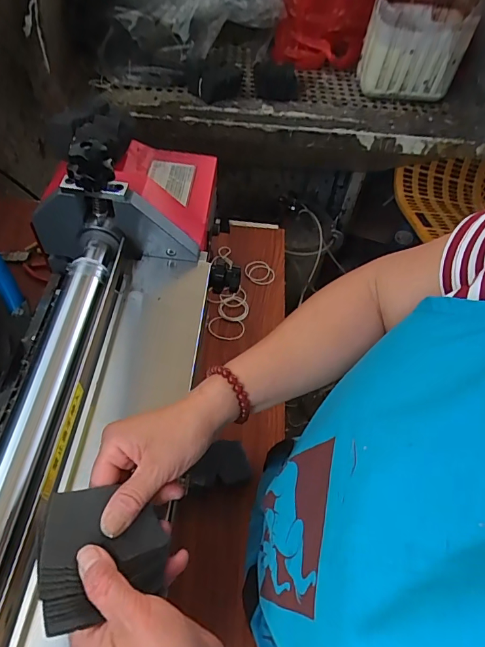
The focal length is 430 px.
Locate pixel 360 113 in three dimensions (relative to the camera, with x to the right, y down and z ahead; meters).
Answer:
(0.260, -0.463, 0.956)

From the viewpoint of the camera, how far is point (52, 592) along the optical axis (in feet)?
0.878

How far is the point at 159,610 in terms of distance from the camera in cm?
26.4

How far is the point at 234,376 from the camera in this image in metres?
0.356

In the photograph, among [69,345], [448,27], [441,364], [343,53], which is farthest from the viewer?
[343,53]

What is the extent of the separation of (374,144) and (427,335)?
78.1cm

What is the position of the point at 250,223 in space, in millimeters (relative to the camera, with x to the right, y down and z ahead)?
(15, -201, 876)

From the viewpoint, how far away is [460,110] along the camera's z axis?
3.171 feet

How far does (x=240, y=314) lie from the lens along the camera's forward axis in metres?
0.744

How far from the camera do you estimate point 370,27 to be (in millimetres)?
824

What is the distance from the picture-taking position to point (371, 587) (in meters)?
0.191

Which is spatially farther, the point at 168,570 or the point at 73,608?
the point at 168,570

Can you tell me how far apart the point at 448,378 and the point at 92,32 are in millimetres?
1090

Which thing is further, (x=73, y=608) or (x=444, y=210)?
(x=444, y=210)

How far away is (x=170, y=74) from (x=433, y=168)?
2.883 ft

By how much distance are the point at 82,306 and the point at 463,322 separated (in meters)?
0.369

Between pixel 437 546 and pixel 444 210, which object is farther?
pixel 444 210

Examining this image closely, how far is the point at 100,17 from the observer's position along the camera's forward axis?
0.940 meters

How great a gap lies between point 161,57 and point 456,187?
3.411ft

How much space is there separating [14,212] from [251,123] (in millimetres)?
514

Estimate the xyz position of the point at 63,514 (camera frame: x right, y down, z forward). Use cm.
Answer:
(-12.4, 13.2, 30.1)

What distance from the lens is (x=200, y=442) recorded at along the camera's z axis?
0.334m

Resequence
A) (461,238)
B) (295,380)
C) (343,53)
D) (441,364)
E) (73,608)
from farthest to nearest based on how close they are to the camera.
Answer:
(343,53), (295,380), (461,238), (73,608), (441,364)
